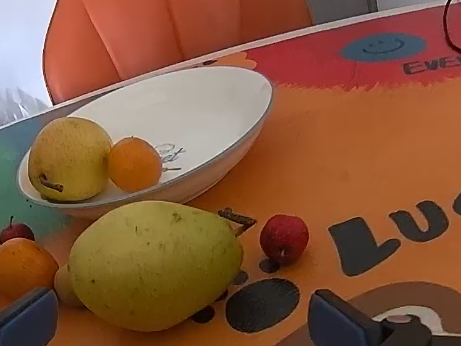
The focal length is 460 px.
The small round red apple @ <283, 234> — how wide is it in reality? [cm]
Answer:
2.4 cm.
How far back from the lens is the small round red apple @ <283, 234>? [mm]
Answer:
222 mm.
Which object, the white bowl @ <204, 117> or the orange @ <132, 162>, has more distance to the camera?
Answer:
The white bowl.
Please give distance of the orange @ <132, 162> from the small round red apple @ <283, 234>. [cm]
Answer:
12.3 cm.
